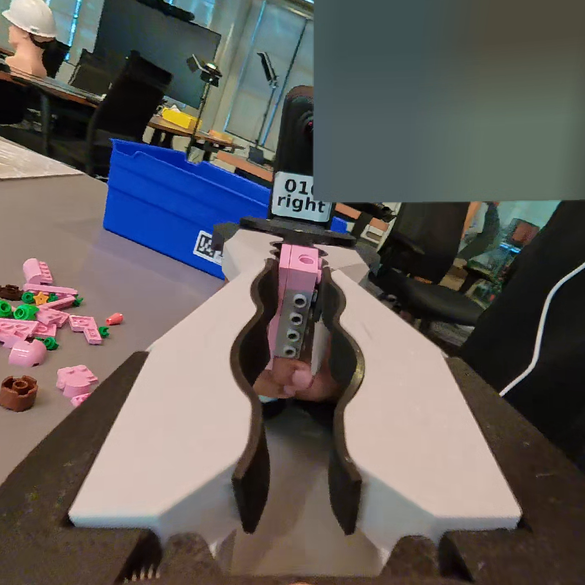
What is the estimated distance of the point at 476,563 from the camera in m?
0.056

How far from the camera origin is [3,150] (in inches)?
28.05

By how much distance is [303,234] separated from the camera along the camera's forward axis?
25.6cm

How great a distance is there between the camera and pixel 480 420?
0.253 ft

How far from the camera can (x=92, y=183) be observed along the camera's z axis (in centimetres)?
73.7

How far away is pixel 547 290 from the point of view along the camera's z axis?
0.242 m

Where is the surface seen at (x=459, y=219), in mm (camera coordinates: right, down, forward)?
(932, -396, 2430)

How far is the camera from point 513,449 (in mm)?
72

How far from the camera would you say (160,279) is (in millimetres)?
461

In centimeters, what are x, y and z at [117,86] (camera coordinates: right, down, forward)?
(-78.6, -93.0, 209.0)

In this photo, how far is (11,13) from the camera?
8.114 feet
